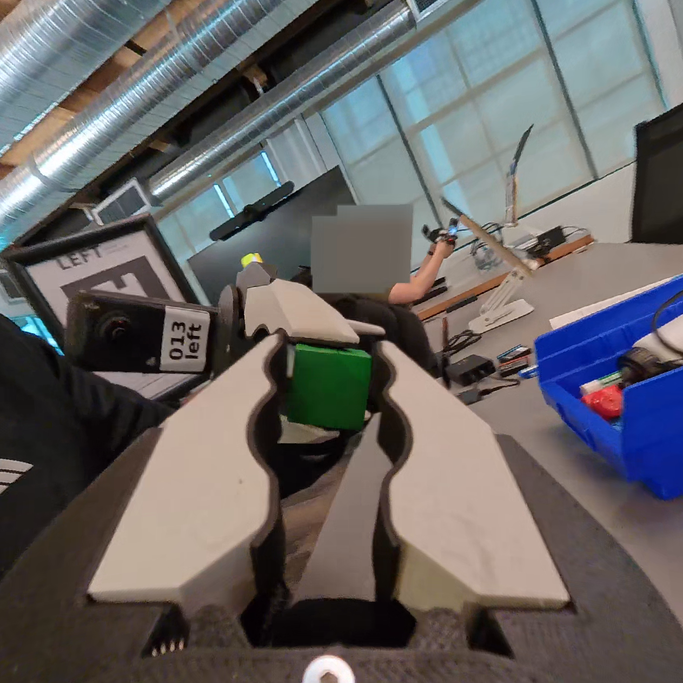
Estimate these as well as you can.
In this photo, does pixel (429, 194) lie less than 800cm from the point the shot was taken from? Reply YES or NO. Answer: YES.
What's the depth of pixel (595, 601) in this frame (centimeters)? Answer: 6.0cm.
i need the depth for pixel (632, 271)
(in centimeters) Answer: 106.3cm.
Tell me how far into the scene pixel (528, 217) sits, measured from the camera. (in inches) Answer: 187.8in.
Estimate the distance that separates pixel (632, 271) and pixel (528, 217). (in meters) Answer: 4.060m.
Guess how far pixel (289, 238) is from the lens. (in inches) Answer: 155.0in.
